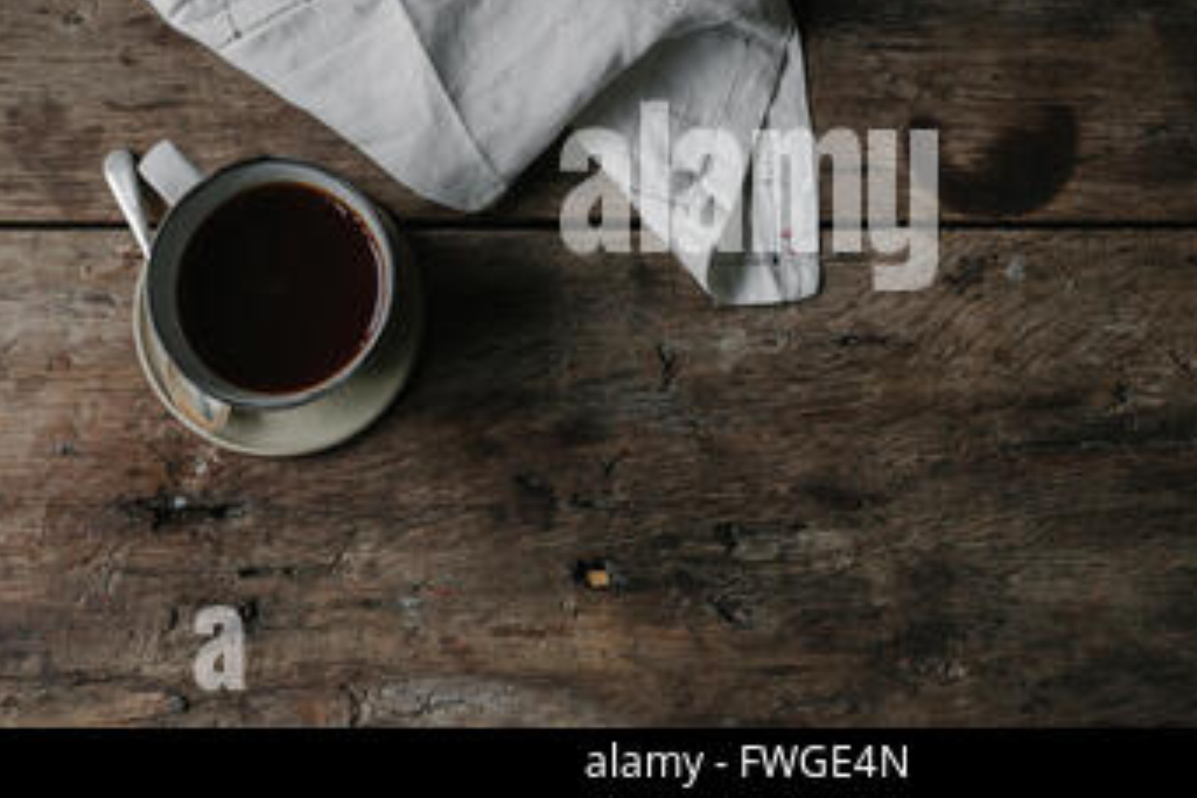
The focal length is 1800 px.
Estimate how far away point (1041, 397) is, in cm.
85.3
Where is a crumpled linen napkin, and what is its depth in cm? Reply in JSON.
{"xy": [516, 22], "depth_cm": 83.3}
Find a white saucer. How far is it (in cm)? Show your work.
Location: (309, 414)
Edge pixels: (166, 407), (418, 355)
Span in pixels = √((418 - 166)² + (407 - 355)²) = 257 px
Real span ≈ 11.6 cm
Depth = focal length · real span / span in pixels = 1800 · 11.6 / 257 = 81.2 cm
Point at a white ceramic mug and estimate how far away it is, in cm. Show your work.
Location: (187, 222)
Edge pixels: (155, 148), (341, 383)
Span in pixels = √((341 - 155)² + (383 - 148)²) = 300 px
Real span ≈ 12.6 cm
Depth = focal length · real span / span in pixels = 1800 · 12.6 / 300 = 75.6 cm
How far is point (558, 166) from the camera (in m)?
0.853
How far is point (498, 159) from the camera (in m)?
0.830
